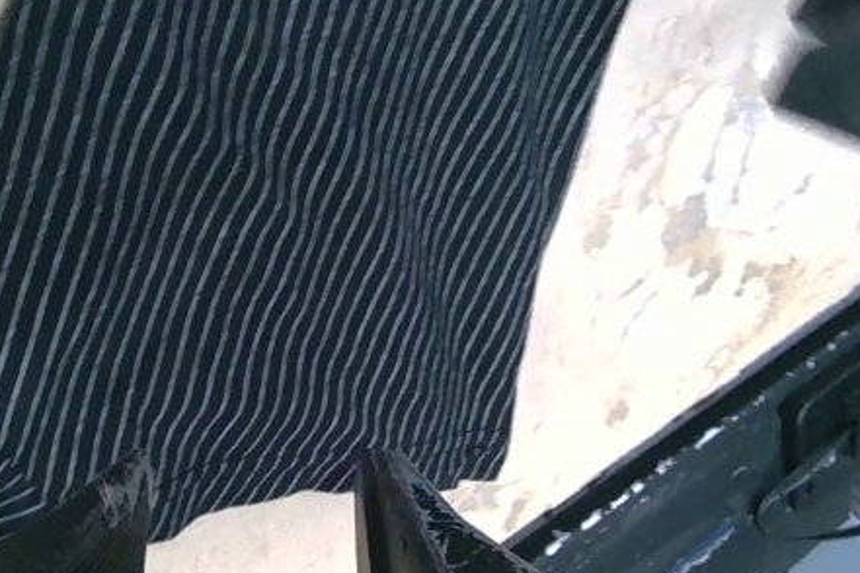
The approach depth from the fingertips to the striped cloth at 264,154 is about 0.092 m.
